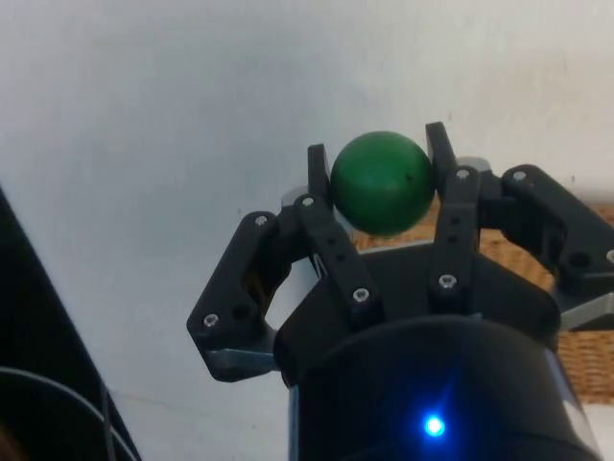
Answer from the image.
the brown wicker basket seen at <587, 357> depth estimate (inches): 20
